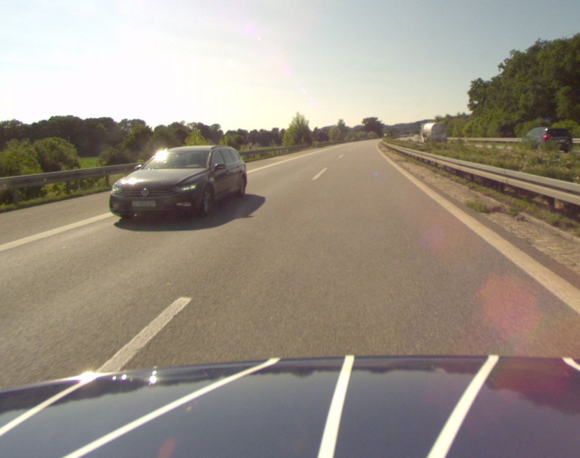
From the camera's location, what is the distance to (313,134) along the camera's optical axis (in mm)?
74514

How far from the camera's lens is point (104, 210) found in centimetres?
1156

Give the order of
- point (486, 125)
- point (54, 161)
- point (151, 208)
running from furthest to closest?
point (54, 161), point (486, 125), point (151, 208)

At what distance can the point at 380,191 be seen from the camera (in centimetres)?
1288

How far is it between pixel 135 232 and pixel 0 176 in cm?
3401

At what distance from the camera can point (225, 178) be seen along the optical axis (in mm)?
10196

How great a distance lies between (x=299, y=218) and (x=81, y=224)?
4.51 metres

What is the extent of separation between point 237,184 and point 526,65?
64352 millimetres

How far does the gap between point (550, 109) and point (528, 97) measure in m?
3.80

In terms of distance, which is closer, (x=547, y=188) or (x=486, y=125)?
(x=547, y=188)

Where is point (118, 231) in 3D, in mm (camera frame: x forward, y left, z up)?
(8650, 3105, 41)

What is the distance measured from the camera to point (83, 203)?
1282 centimetres

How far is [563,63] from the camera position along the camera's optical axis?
4653 centimetres

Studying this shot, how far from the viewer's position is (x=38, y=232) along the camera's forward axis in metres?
9.09

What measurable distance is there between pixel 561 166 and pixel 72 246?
29.5ft

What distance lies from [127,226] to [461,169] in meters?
8.93

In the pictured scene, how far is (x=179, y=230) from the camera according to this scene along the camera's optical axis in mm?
8680

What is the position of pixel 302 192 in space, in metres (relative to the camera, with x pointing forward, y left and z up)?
(13.24, -0.48, 1.15)

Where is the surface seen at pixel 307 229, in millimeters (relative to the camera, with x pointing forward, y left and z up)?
(8084, -393, 24)

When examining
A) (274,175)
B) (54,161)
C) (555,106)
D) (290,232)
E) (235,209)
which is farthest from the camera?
(54,161)

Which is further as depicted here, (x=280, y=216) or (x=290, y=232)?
(x=280, y=216)

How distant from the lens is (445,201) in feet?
34.1

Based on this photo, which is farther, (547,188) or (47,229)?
(47,229)
